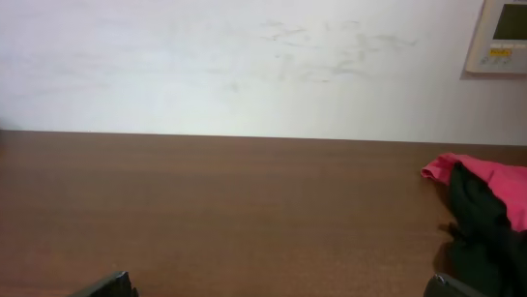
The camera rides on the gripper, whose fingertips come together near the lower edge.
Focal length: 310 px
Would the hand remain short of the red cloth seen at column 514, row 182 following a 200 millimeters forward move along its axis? yes
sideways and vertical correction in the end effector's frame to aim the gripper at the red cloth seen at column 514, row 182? 0.299 meters to the right, 0.104 meters down
